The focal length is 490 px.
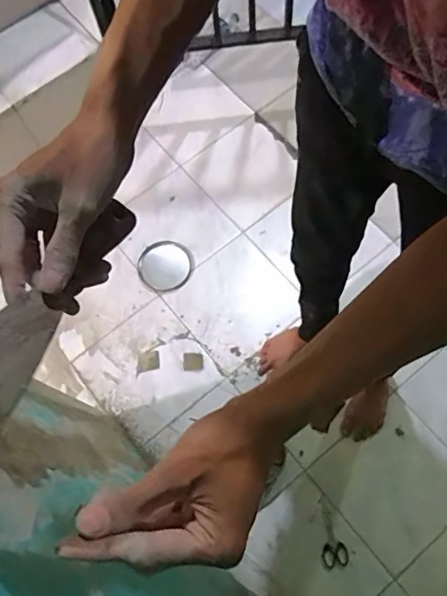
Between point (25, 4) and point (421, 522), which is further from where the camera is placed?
point (25, 4)

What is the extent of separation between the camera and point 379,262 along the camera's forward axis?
1334 mm

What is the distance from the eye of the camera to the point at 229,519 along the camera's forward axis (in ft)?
0.888

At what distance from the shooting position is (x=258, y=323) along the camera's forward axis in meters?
1.303

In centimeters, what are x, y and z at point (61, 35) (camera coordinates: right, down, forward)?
(-44.1, -71.7, 138.9)

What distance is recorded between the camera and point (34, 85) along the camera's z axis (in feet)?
4.509

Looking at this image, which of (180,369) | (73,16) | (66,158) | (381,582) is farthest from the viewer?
(73,16)

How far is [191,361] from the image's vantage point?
1.282 m

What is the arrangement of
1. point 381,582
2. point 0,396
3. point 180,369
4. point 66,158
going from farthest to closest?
point 180,369, point 381,582, point 66,158, point 0,396

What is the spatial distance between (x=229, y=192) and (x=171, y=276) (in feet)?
1.016

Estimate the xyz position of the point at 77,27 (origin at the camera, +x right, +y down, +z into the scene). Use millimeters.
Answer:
(-402, -743, 1402)

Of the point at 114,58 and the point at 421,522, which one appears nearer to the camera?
the point at 114,58

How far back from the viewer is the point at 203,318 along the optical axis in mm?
1324

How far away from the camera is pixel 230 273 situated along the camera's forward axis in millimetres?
1362

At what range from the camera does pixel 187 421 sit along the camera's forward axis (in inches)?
47.86

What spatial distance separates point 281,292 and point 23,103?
0.860m

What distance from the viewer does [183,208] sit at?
1.424 metres

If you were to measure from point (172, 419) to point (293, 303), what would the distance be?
43.5 cm

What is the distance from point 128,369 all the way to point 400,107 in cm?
95.4

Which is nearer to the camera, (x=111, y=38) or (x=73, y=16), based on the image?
(x=111, y=38)

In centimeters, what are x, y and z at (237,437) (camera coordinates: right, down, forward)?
(0.9, 8.2, 28.4)

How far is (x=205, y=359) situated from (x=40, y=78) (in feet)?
2.914

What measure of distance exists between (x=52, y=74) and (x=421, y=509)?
1469mm
